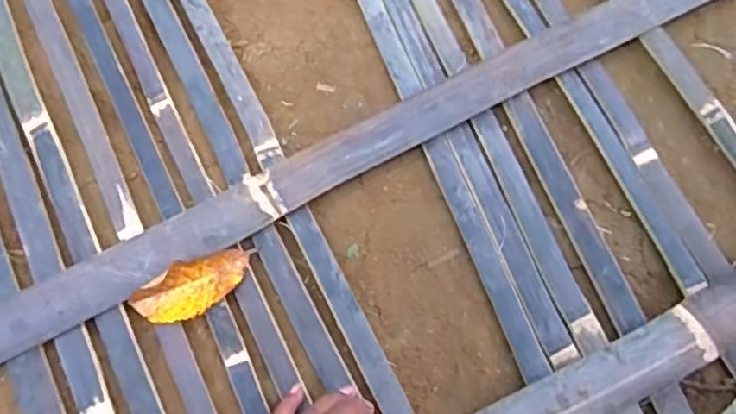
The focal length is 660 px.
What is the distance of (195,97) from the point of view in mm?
670

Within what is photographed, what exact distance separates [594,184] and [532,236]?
8.8cm

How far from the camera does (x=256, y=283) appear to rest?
1.995 ft

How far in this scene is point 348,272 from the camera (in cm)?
62.1

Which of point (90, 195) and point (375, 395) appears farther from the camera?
point (90, 195)

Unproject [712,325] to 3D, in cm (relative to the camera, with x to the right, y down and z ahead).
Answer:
(29.2, 10.1, 55.6)

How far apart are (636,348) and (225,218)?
0.377 m

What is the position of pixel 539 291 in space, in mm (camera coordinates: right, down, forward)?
(153, 75, 584)

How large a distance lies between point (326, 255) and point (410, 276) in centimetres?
8.0

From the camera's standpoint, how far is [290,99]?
2.208 ft

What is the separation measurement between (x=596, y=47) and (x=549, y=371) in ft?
1.037

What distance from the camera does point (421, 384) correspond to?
58.0cm

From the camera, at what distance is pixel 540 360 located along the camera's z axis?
565 mm

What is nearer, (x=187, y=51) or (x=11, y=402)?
(x=11, y=402)

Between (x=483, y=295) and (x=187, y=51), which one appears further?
(x=187, y=51)

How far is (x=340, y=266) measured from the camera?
62.4 centimetres

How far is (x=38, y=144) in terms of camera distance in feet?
2.138

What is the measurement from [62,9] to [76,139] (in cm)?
15.7

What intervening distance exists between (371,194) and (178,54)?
9.99 inches

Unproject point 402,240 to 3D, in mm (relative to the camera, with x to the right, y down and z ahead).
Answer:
(32, 32, 624)

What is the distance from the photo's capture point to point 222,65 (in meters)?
0.672
